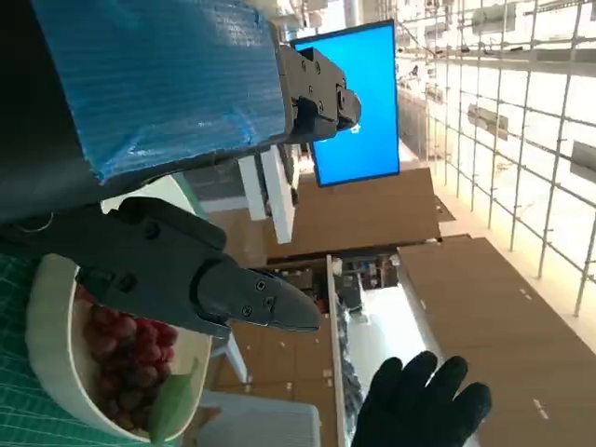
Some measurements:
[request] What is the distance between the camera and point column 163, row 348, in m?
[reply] 0.340 m
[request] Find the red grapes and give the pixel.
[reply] column 127, row 349
